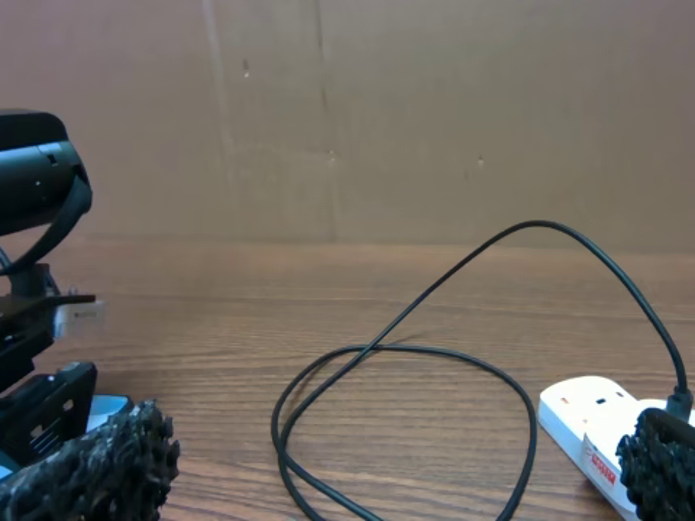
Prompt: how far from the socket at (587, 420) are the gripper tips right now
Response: The socket at (587, 420) sits 10.0 inches from the gripper's fingertips.

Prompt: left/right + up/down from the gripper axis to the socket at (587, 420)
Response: In the tool frame, pointing the fingers straight at the socket at (587, 420) calls for a shift of 4.6 inches right and 6.0 inches down.

